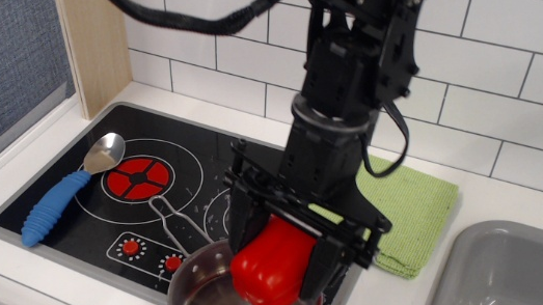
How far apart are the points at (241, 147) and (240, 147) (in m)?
0.001
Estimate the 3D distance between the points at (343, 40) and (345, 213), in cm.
8.7
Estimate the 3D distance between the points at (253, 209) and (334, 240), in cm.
5.7
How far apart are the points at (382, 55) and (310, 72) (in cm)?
3.9
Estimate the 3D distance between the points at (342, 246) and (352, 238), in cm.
0.8
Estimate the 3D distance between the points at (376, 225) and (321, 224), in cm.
3.4
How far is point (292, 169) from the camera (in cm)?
33.7
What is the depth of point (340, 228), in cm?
34.1
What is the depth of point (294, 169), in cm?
33.6
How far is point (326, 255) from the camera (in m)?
0.34
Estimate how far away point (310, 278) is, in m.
0.36
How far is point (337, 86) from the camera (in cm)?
30.1
